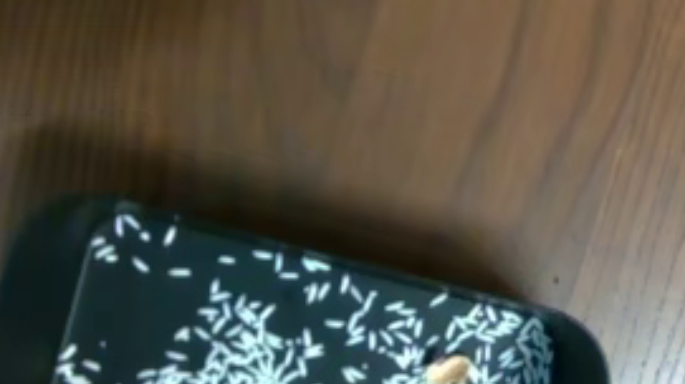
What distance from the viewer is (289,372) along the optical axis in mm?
292

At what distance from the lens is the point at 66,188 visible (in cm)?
29.9

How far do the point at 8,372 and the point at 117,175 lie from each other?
2.99 inches

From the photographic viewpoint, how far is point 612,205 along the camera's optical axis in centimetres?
28.8

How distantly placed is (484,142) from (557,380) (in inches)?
3.50

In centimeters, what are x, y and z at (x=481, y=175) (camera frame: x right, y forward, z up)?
(5.1, 29.1, 0.6)

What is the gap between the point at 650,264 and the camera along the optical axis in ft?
0.945

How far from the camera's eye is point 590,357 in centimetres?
25.6

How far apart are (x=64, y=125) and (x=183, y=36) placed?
50mm

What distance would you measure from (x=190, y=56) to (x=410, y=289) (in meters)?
0.111

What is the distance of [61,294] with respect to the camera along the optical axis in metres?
0.296

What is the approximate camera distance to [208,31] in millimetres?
294

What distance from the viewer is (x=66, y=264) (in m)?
0.296

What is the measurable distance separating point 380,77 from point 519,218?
7.1 centimetres

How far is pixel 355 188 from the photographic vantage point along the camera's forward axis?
0.962 ft

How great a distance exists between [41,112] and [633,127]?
207 mm

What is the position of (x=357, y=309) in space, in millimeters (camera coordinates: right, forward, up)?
(7, 290, -41)

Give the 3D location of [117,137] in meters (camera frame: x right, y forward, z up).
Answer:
(-0.075, 0.297, 0.019)
